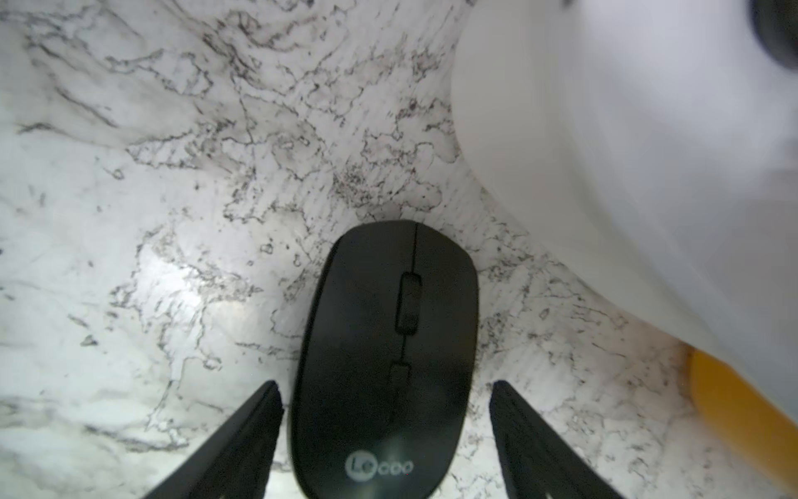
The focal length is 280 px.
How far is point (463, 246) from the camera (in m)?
0.114
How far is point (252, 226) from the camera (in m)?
0.099
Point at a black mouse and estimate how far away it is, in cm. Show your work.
Position in the image: (389, 345)
Opposite edges: (301, 350), (471, 377)
Apparent size = √((471 − 301)² + (377 − 350)²) = 172 px
Actual size ≈ 5.7 cm
Depth = focal length × actual size ÷ apparent size = 280 × 5.7 ÷ 172 = 9.3 cm
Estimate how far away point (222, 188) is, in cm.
9.6
